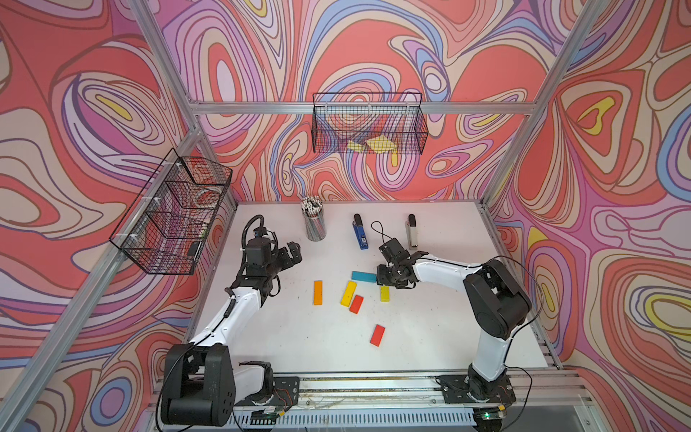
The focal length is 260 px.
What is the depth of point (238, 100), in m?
0.913
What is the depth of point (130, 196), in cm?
67.1
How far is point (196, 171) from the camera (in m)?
0.984
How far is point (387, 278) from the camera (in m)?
0.859
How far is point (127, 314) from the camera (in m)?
0.669
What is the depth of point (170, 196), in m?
0.788
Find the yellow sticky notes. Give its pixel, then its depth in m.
(382, 144), 0.929 m
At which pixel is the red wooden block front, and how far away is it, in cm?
(375, 339), 83.8 cm
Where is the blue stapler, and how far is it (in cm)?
(358, 223), 109.1 cm
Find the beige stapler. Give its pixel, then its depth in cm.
(412, 231), 107.8 cm
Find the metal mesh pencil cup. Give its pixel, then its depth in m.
(312, 207), 0.956 m
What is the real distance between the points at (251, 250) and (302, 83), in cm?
58.8
